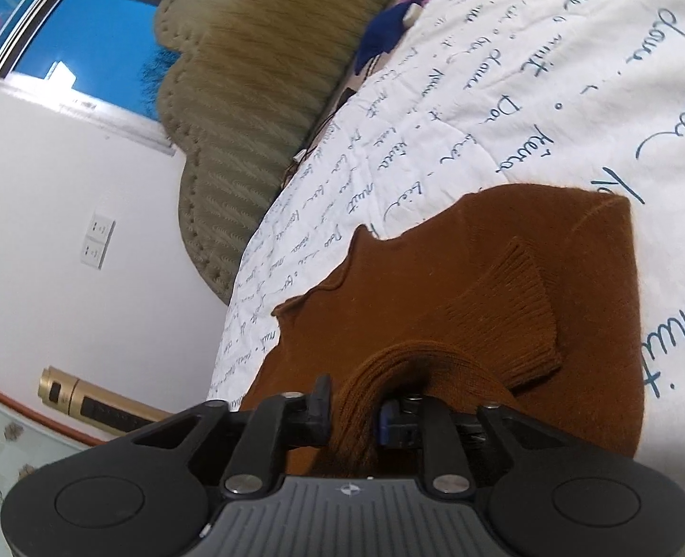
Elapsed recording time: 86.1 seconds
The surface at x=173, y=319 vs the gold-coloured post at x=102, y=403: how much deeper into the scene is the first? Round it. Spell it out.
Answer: twenty-six centimetres
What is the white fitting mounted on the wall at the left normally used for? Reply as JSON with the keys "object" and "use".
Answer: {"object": "electrical wall outlet", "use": "plugging in electrical devices"}
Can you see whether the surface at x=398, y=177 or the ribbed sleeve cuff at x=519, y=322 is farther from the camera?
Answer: the surface at x=398, y=177
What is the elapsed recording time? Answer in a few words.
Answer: 86.1 seconds
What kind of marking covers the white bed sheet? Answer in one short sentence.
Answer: The sheet is covered in dark blue cursive-style writing.
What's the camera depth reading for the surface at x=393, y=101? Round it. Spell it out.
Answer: thirty-six centimetres
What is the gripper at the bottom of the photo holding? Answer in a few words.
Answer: A fold of brown fabric
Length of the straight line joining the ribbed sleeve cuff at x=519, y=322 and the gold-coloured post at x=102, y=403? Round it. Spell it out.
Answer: one hundred twelve centimetres
